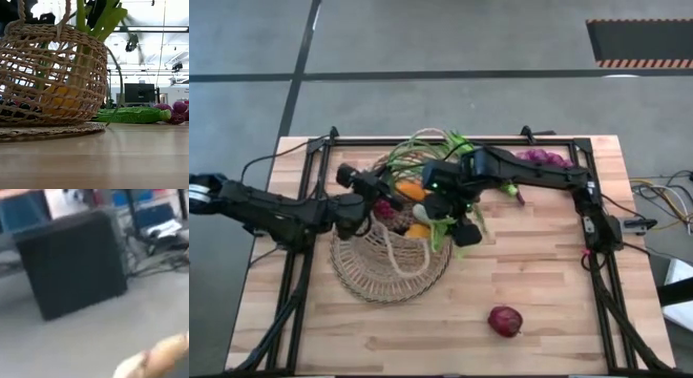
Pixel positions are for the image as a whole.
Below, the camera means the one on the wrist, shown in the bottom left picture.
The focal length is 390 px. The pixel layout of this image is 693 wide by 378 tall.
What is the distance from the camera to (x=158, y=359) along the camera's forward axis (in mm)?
150

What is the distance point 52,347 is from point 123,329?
0.437 m

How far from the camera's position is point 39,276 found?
8.643ft

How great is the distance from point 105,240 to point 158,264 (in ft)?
2.254

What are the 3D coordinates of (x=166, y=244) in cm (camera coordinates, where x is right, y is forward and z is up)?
(62.5, 334.3, 33.3)

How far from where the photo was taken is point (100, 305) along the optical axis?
2.833 meters

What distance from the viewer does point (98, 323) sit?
261.1cm

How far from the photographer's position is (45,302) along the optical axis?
8.898 ft

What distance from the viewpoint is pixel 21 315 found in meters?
3.007

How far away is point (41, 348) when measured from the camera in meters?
2.529

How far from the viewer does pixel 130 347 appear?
2.257 meters

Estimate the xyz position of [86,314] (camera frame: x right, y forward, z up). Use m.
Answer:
(-0.042, 2.760, -0.213)

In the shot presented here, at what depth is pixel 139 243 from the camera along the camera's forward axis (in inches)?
136.93

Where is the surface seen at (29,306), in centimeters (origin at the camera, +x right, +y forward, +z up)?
(-45.5, 312.0, -17.0)
